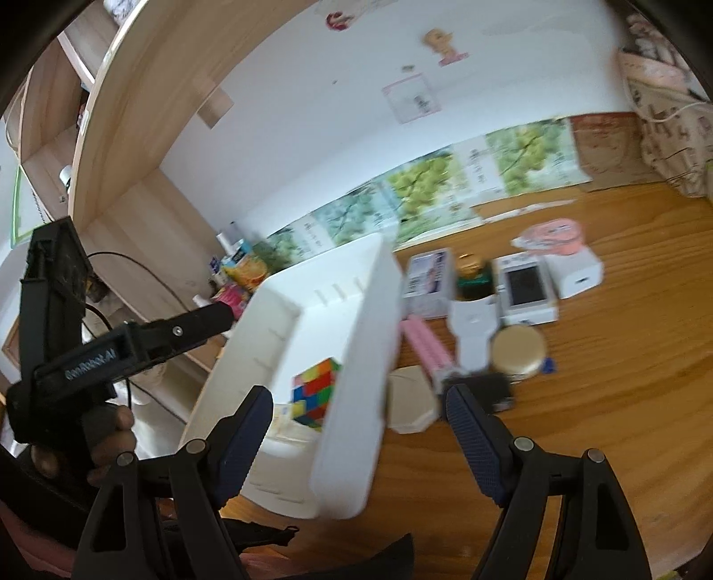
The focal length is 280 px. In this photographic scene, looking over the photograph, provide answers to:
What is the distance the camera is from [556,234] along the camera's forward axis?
219 mm

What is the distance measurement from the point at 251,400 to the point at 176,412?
0.625 metres

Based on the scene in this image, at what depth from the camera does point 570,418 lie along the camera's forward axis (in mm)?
159

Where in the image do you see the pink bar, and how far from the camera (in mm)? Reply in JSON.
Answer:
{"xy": [426, 348], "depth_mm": 262}

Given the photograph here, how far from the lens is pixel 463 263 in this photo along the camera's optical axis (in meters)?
0.279

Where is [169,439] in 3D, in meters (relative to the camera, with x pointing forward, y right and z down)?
(0.501, -0.468, 0.303)

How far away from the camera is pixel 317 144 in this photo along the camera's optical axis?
0.415 m

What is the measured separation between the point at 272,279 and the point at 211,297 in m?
0.228

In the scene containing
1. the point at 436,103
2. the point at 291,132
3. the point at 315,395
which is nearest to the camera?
the point at 315,395

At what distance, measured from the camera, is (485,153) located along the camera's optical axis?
361 mm

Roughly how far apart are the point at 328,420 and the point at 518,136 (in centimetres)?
47.1

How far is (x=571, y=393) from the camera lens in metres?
0.171

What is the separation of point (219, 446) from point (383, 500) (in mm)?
192

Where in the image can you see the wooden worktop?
(602, 379)

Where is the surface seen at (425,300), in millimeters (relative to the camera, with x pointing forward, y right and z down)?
(295, 71, -16)

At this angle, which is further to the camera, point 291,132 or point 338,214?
point 338,214

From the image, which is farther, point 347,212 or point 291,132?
point 347,212

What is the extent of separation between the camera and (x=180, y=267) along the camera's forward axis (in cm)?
52.2

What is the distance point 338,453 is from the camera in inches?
7.18
